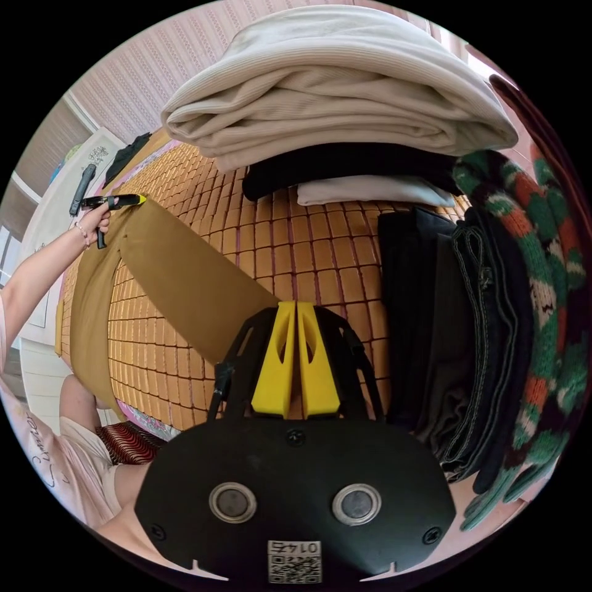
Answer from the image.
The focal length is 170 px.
Estimate the real-world distance between the spot at (208, 396) and the spot at (446, 256). Use inches. No need to be exact. Answer in a sentence.
The vector from the spot at (208, 396) to the spot at (446, 256) has a length of 12 in.
I need the actual distance from the spot at (169, 383) to the spot at (435, 282), not the on-screen one. Use inches. No need to be exact. Answer in a sentence.
A string stretched from the spot at (169, 383) to the spot at (435, 282) would measure 14 in.
How far away from the viewer does the spot at (208, 396) sit, in inches? No need to be exact. Answer in a sentence.
The spot at (208, 396) is at a depth of 7 in.
What depth would a depth sensor at the camera report for the spot at (418, 431), in inches? No need to be exact. Answer in a sentence.
The distance between the lens and the spot at (418, 431) is 4 in.
what is distance of the spot at (446, 256) to the camera
Use inches. No need to be exact. Answer in a sentence.
The scene depth at the spot at (446, 256) is 5 in.
Could you estimate how far the spot at (246, 200) is from the camera, in inches? No need to be exact. Answer in a sentence.
The spot at (246, 200) sits 10 in from the camera.
